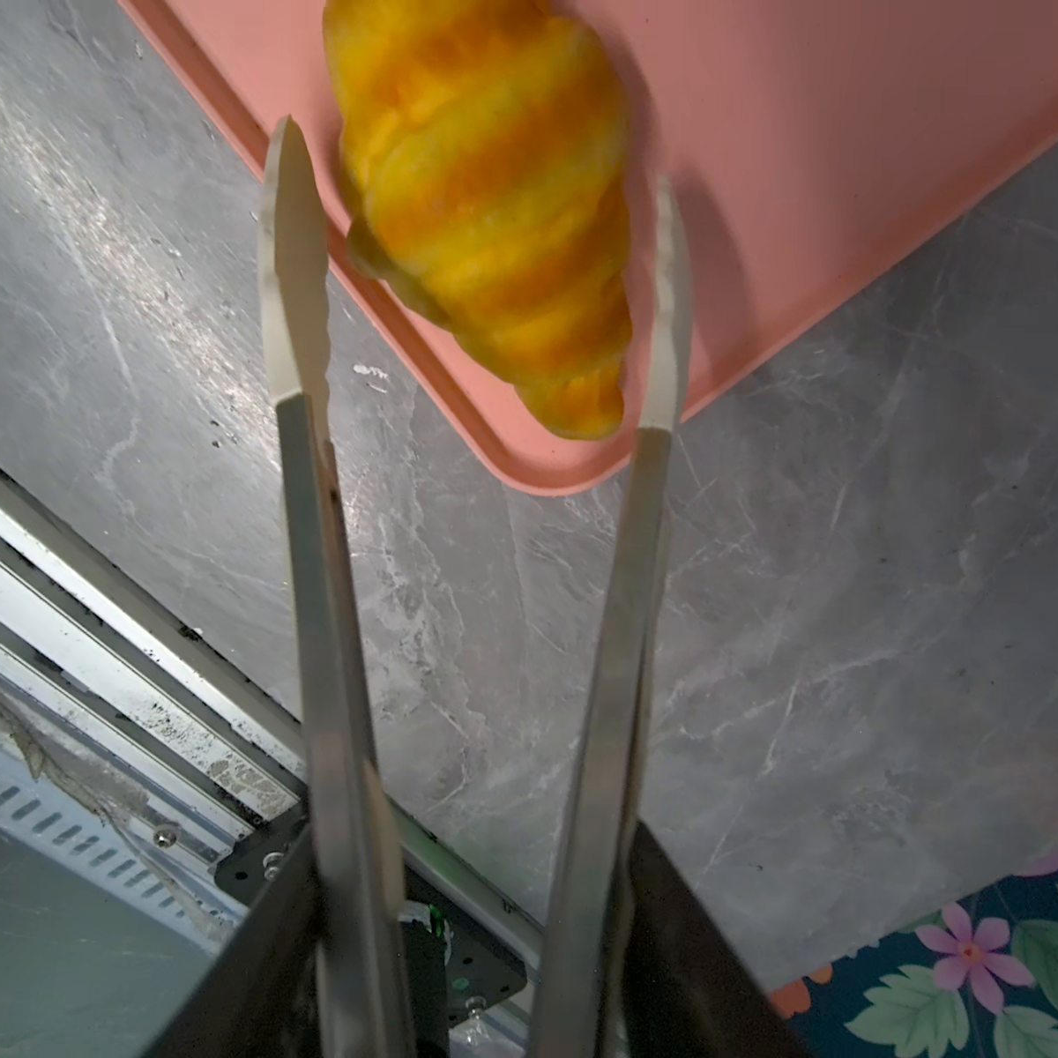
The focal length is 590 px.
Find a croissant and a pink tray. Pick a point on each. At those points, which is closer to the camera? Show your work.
Croissant: at (481, 97), depth ≈ 13.8 cm
Pink tray: at (829, 122), depth ≈ 18.6 cm
Compare the depths: 13.8 < 18.6
Closer: croissant
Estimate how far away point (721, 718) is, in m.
0.299
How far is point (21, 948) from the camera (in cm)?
31.0
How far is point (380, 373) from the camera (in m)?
0.209
